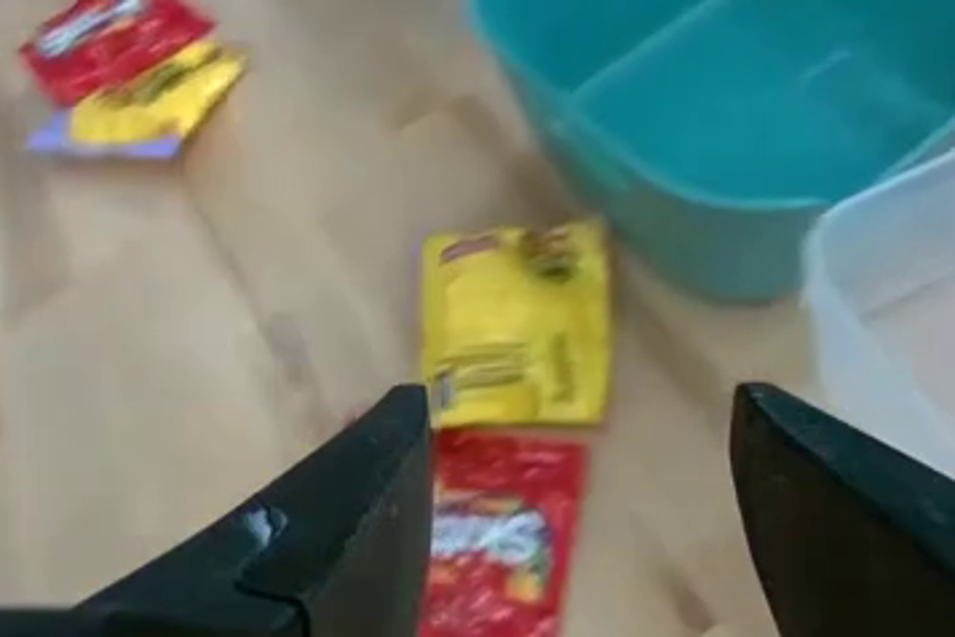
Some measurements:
Prompt: Is the yellow packet @ [514, 322] rightward of where the gripper currently is? (Y/N)
Response: N

Prompt: What distance along the pointing axis separates the jaws from the yellow packet @ [514, 322], in cm?
Response: Close to 16.4 centimetres.

Prompt: Which way should the end effector shift to line up with the red packet @ [493, 558], left or right?
Response: Pretty sure it's left.

Prompt: Compute the distance along the gripper's forward axis from the finger tips to the red packet @ [493, 558]. I need it in cm.
Response: Around 11.7 centimetres forward.

Prompt: In the camera's picture, would you move the gripper up or down to point at the red packet @ [493, 558]?
Response: Looks like down.

